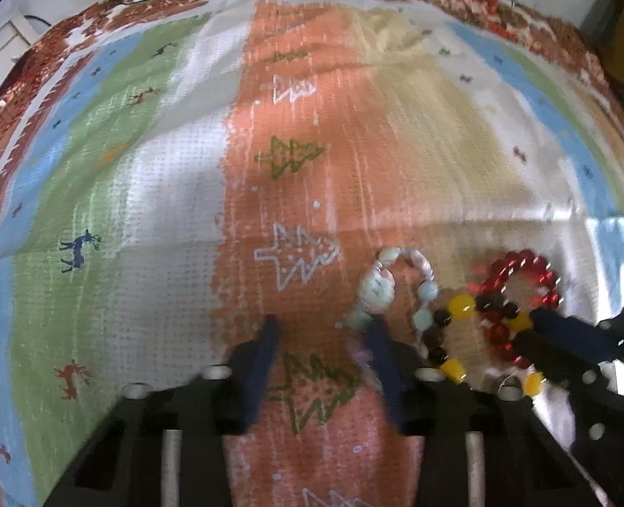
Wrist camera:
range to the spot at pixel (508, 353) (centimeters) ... 11.7
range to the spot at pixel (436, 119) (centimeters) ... 18.4
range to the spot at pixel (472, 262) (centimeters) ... 13.9
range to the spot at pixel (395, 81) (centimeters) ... 20.3
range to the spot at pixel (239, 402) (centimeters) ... 7.4
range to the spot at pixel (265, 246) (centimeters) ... 13.9
